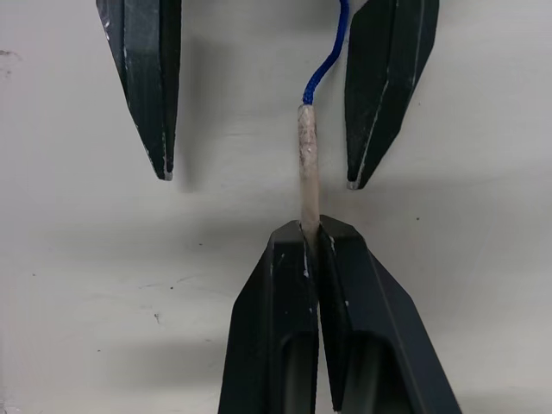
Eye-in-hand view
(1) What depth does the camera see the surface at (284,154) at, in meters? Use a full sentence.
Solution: Measured from the camera, the surface at (284,154) is 0.10 meters away.
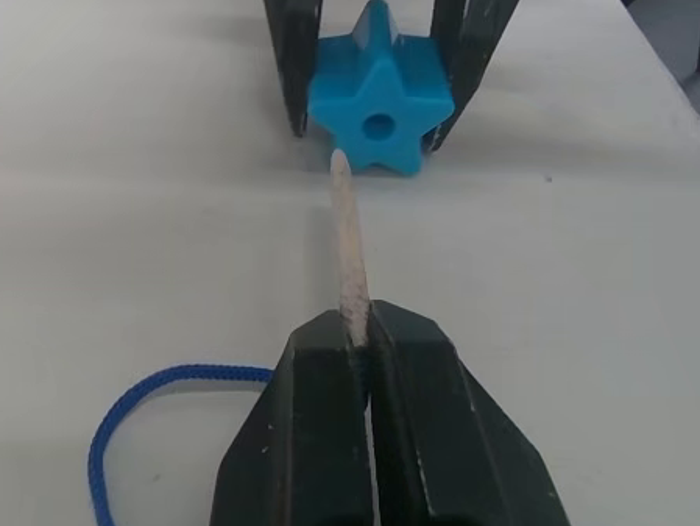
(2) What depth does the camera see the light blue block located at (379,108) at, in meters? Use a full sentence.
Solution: Measured from the camera, the light blue block located at (379,108) is 0.13 meters away.
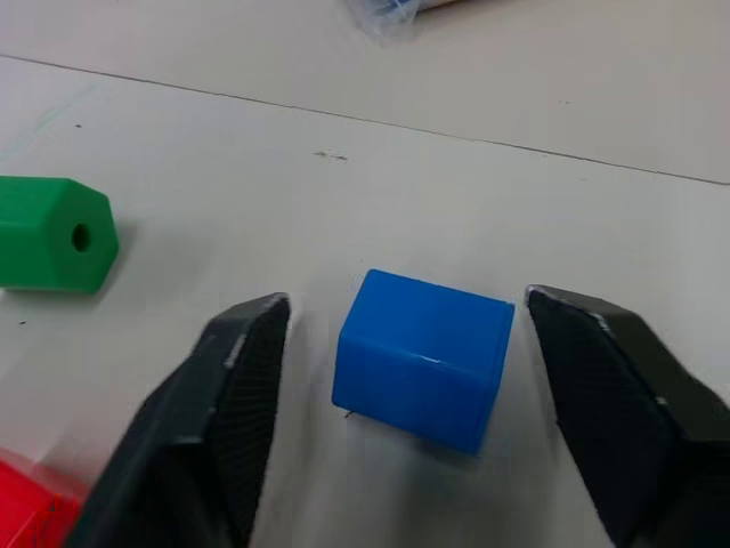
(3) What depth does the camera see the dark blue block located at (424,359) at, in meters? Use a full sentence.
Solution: Measured from the camera, the dark blue block located at (424,359) is 0.08 meters away.
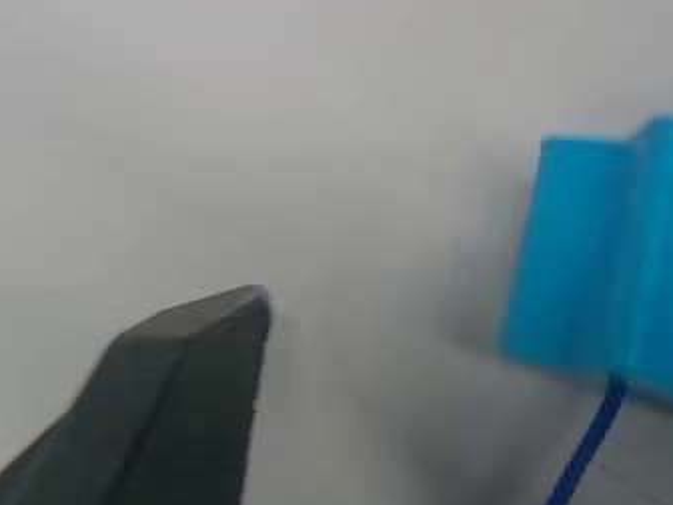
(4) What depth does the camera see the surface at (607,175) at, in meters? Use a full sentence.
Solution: Measured from the camera, the surface at (607,175) is 0.09 meters away.
